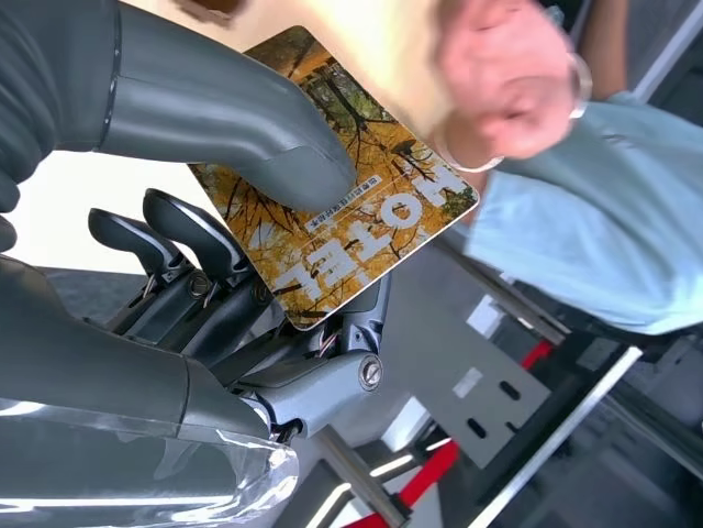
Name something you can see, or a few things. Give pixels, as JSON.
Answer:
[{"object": "card", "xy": [337, 219]}]

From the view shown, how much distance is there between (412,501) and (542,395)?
505 mm

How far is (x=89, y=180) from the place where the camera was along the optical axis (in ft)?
1.05

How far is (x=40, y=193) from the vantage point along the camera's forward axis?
29.9 centimetres

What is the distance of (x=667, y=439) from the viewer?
269.9 centimetres

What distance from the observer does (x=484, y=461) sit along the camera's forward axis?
34.39 inches

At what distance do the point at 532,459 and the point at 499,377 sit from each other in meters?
0.16

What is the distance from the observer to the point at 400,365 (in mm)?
1048

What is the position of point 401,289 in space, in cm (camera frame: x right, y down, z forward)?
(11.8, 6.1, 112.9)

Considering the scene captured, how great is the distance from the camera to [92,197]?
329 mm

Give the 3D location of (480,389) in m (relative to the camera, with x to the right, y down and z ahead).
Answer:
(0.254, 0.249, 0.939)

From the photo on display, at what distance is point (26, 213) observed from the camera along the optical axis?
0.30 metres

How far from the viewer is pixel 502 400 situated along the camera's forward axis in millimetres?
909
